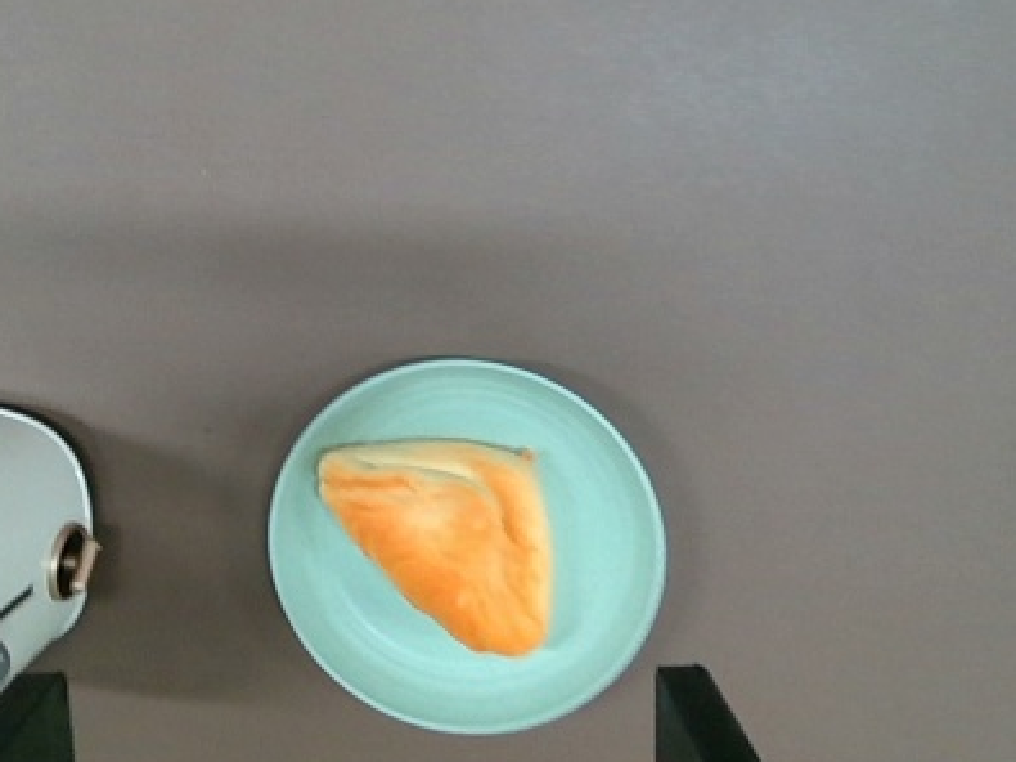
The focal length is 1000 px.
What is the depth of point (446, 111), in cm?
48.5
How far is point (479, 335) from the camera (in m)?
0.502
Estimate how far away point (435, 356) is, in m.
0.507
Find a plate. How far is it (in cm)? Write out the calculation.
Position in the image: (381, 650)
Opposite edges: (271, 547), (664, 547)
Apparent size = 664 - 271 = 393 px
True size ≈ 20.1 cm
Distance = focal length * true size / apparent size = 1000 * 20.1 / 393 = 51.1 cm
